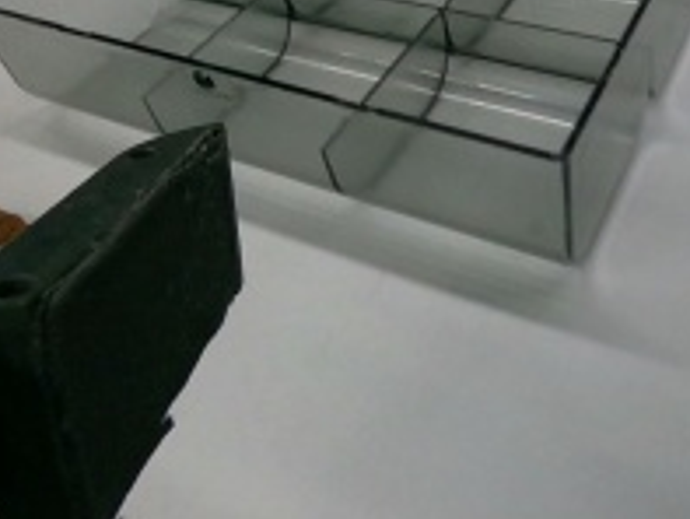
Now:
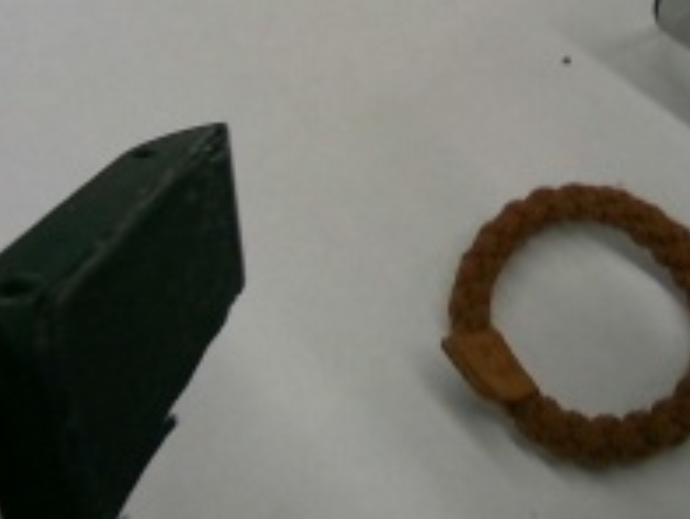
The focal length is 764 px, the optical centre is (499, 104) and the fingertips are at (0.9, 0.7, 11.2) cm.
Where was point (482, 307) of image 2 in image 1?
out of view
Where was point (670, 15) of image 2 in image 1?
[50, 92]
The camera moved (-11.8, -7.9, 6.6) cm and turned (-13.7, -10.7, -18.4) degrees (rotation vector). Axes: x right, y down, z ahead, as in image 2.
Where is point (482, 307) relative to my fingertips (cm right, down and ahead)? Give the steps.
Same point in image 1: out of view, so can't triangulate
Depth: about 14.2 cm
Right of the camera = (x - centre x) * depth / focal length = (482 - 499) * 14.2 / 764 = -0.3 cm
Down from the camera = (y - centre y) * depth / focal length = (307 - 104) * 14.2 / 764 = 3.8 cm
Offset = (right, down, depth) - fingertips = (-0.3, 3.8, 14.2) - (0.9, 0.7, 11.2) = (-1.2, 3.1, 3.0) cm
Is that point where the fingertips would close? no
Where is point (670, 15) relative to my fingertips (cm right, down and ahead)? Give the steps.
Same point in image 1: (50, 92)
Lens distortion: small
Corrected for the turn = (50, 92) rotated by (13.7, 10.7, 18.4) degrees = (259, -200)
Shift in x = 259 - 670 = -411 px
Pixels from centre = 259 - 499 = -240 px
Depth = (focal length * move right - pixels from centre * move ahead) / shift = (764 * (-11.8) - (-240) * 6.6) / (-411) = (-9015.2 - (-1584)) / (-411) = -7431.2 / (-411) = 18.1 cm
Right of the camera = (x - centre x) * depth / focal length = (670 - 499) * 18.1 / 764 = 4.1 cm
Down from the camera = (y - centre y) * depth / focal length = (15 - 104) * 18.1 / 764 = -2.1 cm
Offset = (right, down, depth) - fingertips = (4.1, -2.1, 18.1) - (0.9, 0.7, 11.2) = (3.2, -2.8, 6.9) cm
Is that point where the fingertips would close? no
